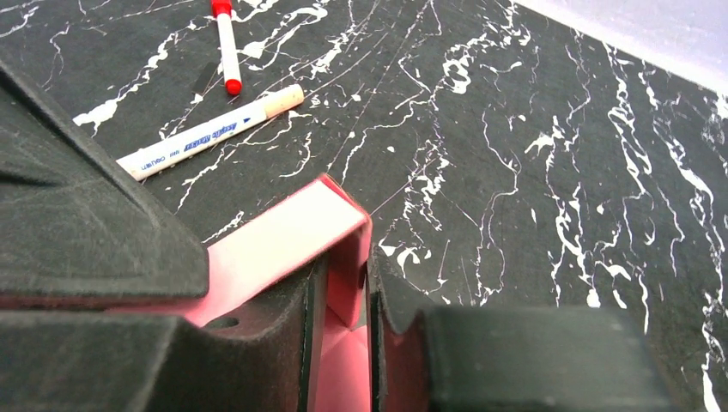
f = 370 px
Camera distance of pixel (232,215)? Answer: approximately 19.0 centimetres
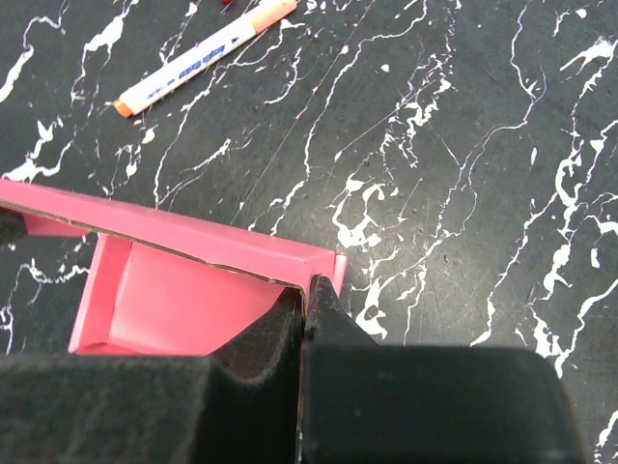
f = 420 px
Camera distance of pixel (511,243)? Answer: approximately 23.7 centimetres
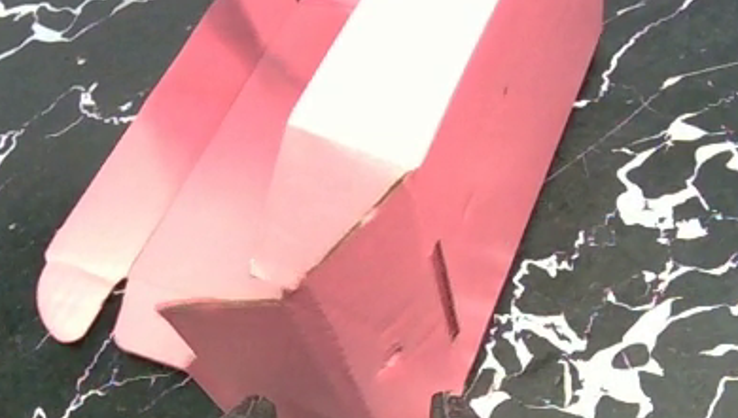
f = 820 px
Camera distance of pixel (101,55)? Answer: approximately 29.6 centimetres
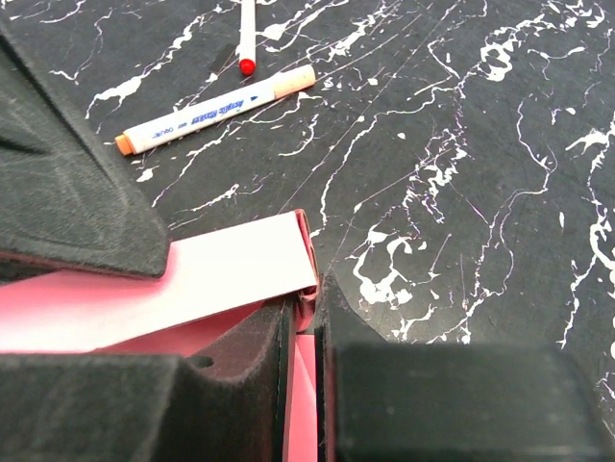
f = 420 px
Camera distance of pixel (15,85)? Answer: approximately 9.0 centimetres
